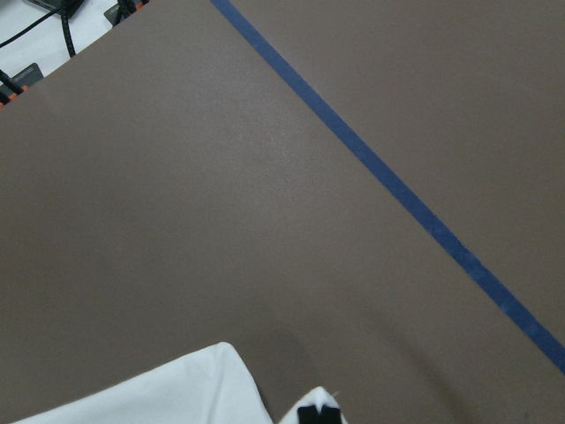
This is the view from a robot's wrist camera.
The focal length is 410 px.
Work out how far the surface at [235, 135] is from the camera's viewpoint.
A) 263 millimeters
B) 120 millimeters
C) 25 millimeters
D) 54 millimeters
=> A
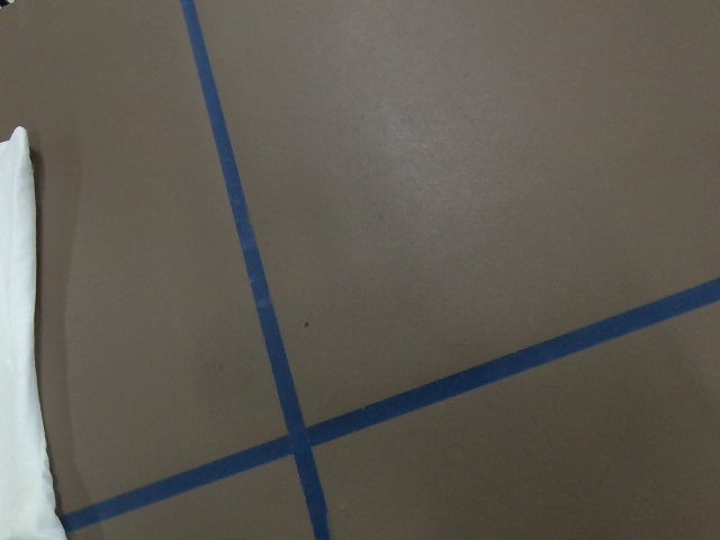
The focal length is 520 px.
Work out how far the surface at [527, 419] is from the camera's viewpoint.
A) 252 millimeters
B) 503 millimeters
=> A
